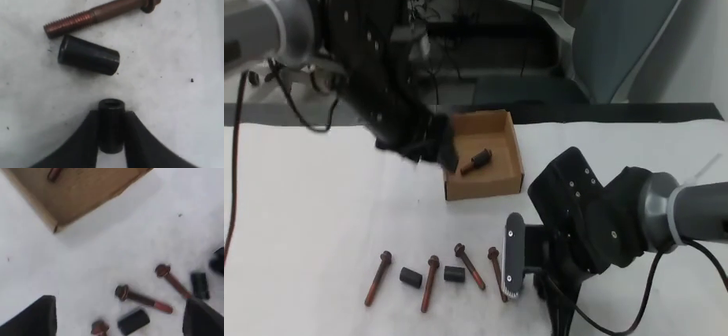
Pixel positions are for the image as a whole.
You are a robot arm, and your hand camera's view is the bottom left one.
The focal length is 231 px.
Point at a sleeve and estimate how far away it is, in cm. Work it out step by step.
Location: (133, 321)
Edge pixels: (119, 329), (146, 313)
Span in pixels = √((146 − 119)² + (329 − 313)²) = 31 px
Actual span ≈ 3.5 cm
Distance from the camera = focal length × actual span / span in pixels = 231 × 3.5 / 31 = 26.1 cm
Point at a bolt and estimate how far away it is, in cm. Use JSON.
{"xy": [144, 299], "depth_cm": 26.2}
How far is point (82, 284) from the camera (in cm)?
25.3
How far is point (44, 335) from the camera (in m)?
0.10
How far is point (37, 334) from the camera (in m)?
0.09
